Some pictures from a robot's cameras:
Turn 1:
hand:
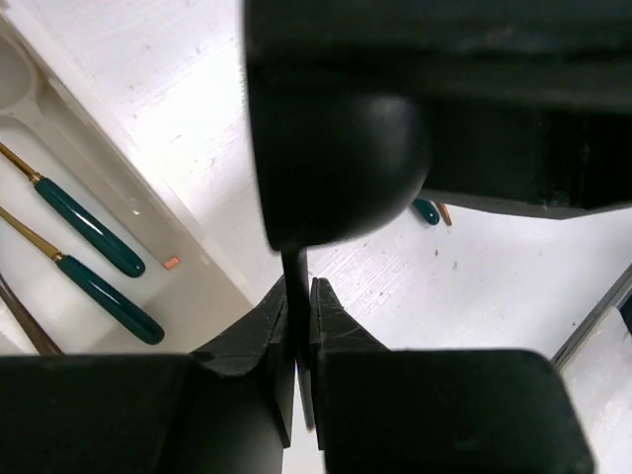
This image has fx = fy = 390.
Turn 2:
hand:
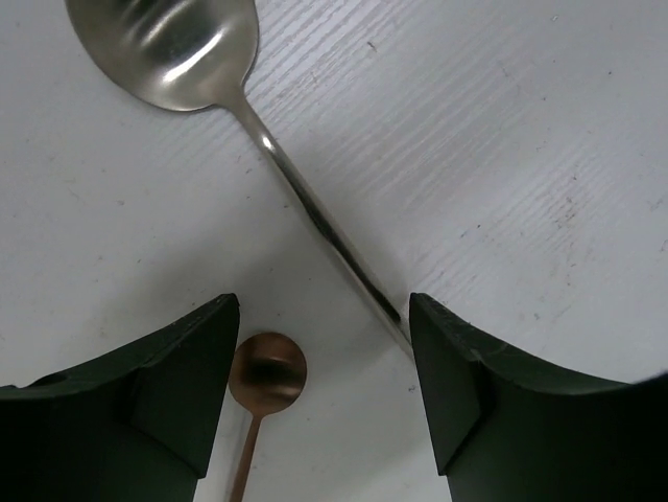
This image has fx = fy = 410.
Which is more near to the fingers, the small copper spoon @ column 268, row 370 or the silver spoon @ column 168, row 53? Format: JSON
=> {"estimate": "small copper spoon"}
